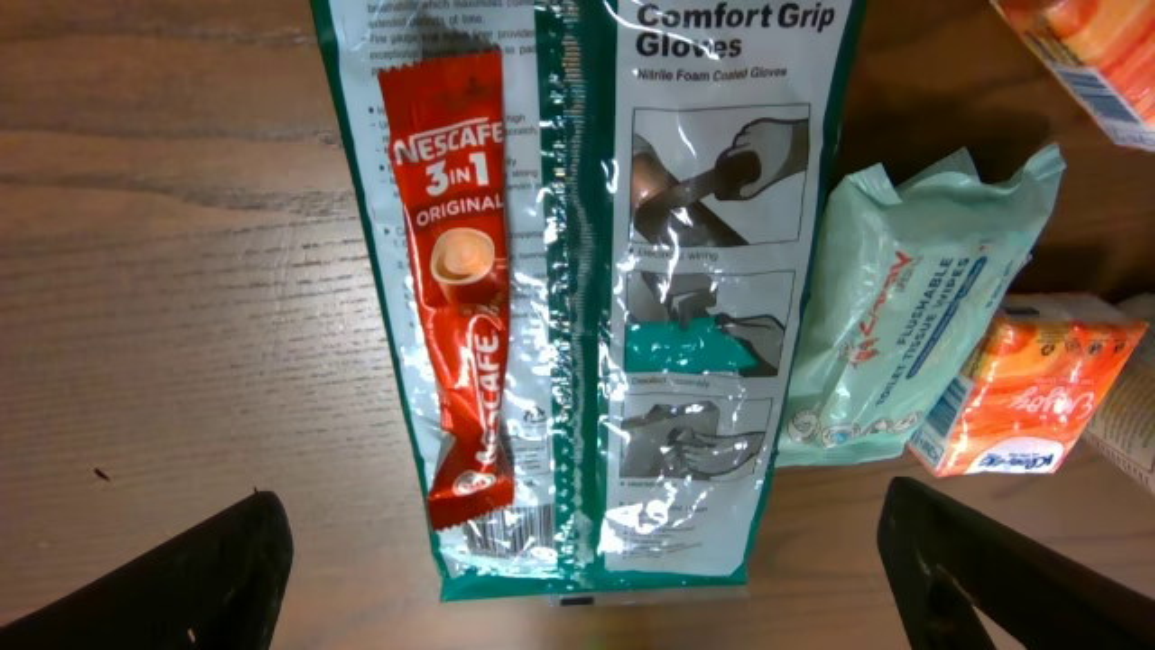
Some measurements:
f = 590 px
True or false: from the camera, it is false that the packet at (924,241) is right of the barcode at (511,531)?
Answer: false
With the camera turning leftward, would whatever is at the centre of the current view leave the shot earlier or later than the packet at (924,241)?
Answer: later
